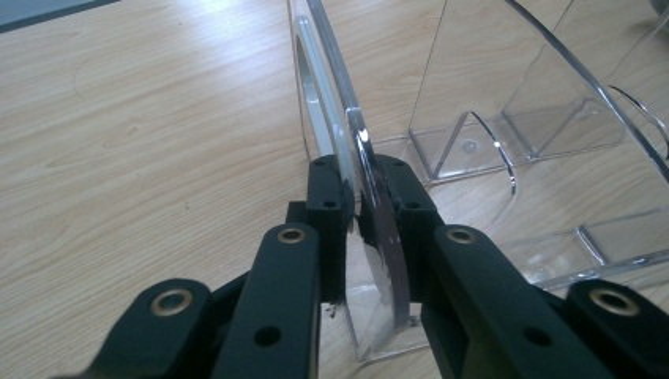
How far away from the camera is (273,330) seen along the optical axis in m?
0.053

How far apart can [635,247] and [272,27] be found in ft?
1.116

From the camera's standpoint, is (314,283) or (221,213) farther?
(221,213)

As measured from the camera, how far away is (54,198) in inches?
9.24

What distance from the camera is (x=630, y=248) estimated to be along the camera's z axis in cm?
20.9

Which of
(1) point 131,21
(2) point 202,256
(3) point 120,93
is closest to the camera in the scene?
(2) point 202,256

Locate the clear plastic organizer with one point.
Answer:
(474, 101)

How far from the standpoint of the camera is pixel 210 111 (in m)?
0.278

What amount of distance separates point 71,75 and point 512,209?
37.9 centimetres

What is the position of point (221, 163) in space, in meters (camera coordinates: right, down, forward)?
(-0.082, -0.019, 0.249)

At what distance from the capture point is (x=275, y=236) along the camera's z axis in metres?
0.076

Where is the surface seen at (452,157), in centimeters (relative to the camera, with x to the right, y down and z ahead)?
(8.5, -2.4, 24.9)

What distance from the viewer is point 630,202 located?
22.7cm

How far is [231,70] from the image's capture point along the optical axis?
0.998 feet

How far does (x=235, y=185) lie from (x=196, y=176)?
0.031m

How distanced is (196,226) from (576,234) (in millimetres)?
244

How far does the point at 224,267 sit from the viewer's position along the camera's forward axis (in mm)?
207

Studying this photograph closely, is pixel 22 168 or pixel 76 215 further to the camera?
pixel 22 168
